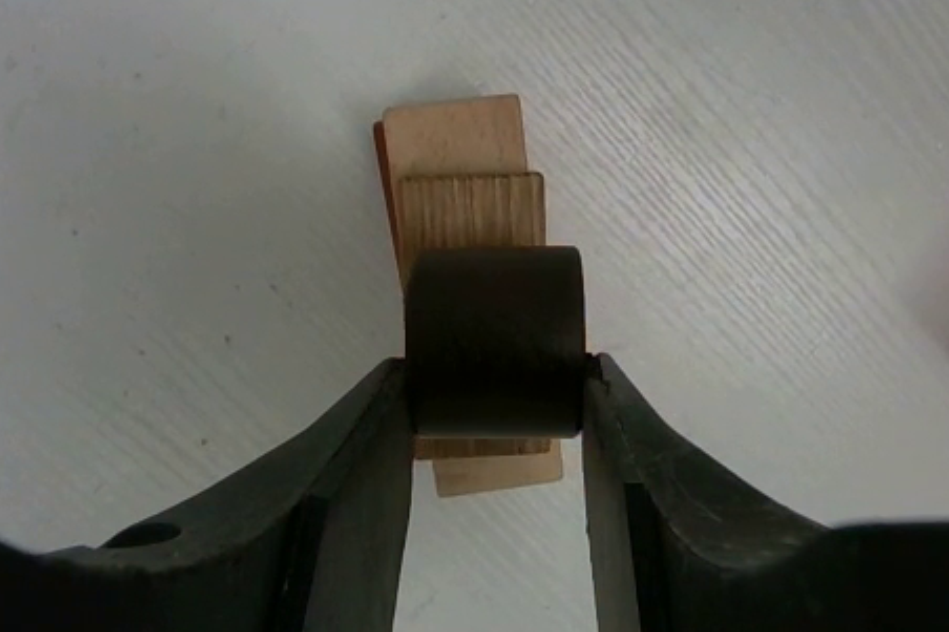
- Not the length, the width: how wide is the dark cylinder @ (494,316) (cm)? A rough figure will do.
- 3 cm
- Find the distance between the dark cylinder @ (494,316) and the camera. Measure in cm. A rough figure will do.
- 14 cm
